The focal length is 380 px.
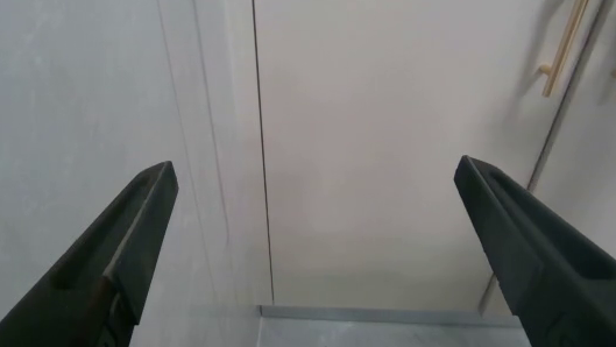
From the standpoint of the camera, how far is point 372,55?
0.48m

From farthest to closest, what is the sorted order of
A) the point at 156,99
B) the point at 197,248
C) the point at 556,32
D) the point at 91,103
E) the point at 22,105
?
1. the point at 556,32
2. the point at 197,248
3. the point at 156,99
4. the point at 91,103
5. the point at 22,105

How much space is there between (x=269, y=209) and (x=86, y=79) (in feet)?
1.44

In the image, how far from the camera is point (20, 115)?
14.2 cm

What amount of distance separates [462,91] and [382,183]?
16.9 centimetres

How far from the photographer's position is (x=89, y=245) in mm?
82

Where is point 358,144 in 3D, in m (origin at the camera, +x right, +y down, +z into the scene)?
(0.071, -0.040, 0.545)

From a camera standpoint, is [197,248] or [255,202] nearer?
[197,248]

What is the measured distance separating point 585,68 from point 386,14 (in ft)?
0.88

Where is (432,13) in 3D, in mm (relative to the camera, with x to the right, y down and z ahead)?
(144, -185, 450)

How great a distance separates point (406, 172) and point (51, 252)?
0.49 metres

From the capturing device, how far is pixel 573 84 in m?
0.51

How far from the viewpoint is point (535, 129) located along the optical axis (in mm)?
539

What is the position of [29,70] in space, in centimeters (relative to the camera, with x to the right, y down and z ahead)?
(-11.1, -4.1, 14.6)

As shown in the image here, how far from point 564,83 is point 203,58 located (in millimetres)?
456

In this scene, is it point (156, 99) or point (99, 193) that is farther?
point (156, 99)

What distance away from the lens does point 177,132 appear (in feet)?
0.99

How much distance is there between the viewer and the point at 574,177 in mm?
582

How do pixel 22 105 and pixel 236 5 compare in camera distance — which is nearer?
pixel 22 105

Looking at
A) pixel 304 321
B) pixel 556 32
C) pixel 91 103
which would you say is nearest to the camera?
pixel 91 103

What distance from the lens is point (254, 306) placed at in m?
0.71

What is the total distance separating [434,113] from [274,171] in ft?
0.79

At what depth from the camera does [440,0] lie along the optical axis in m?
0.44
